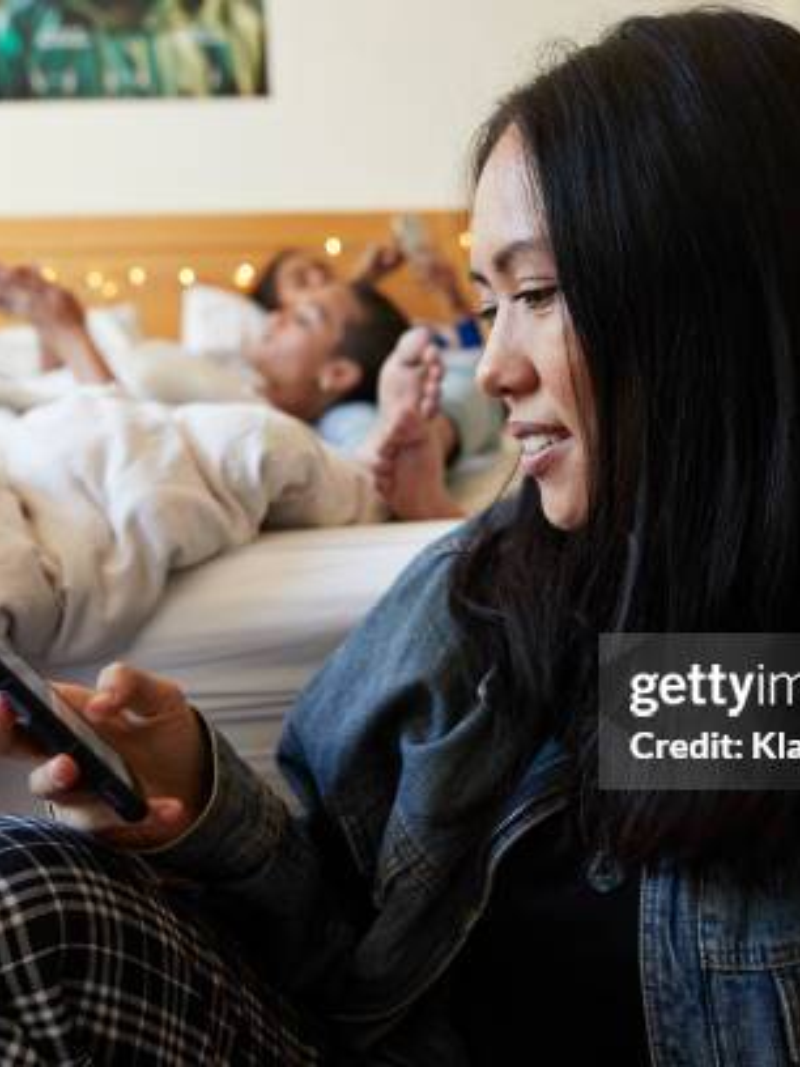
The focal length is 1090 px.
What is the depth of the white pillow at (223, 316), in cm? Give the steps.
Edges: (180, 319), (267, 319)
Real span ≈ 18.1 cm
Span in pixels = 267 - 180 = 87 px
Depth = focal length × real span / span in pixels = 1090 × 18.1 / 87 = 226.8 cm
